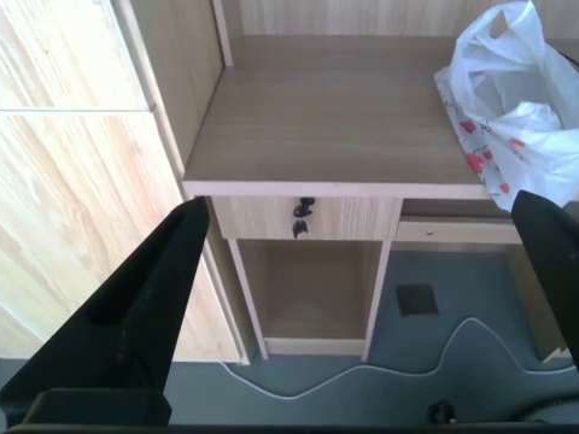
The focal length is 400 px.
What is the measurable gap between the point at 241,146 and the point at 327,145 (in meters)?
0.130

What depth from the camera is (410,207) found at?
2.050ft

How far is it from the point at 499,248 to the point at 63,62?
1255 mm

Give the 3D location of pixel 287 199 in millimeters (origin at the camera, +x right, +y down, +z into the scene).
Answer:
(-1, -25, 587)

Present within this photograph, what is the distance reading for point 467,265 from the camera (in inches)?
47.17

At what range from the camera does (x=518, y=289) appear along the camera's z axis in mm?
1127

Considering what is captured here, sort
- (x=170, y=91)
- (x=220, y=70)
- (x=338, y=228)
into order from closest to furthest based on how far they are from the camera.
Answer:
1. (x=170, y=91)
2. (x=338, y=228)
3. (x=220, y=70)

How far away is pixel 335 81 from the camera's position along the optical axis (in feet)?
2.352

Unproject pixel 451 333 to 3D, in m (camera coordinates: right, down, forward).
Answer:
(0.462, 0.332, 1.073)

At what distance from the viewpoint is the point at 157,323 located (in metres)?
0.097

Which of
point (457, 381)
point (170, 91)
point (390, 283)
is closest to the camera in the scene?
point (170, 91)

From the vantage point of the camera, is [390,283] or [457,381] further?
[390,283]

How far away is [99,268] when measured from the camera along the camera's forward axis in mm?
725

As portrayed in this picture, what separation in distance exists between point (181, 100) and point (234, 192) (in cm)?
14.4

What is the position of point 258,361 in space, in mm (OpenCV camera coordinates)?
(-81, 395, 1075)

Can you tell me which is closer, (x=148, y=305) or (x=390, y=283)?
(x=148, y=305)

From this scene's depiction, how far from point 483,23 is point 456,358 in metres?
0.827

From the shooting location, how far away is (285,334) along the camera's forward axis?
0.998 m

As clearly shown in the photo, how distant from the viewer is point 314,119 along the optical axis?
25.34 inches

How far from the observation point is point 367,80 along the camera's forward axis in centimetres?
71.7

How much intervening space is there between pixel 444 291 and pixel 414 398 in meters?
0.333

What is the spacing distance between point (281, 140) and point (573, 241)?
0.538m

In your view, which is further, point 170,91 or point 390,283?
point 390,283
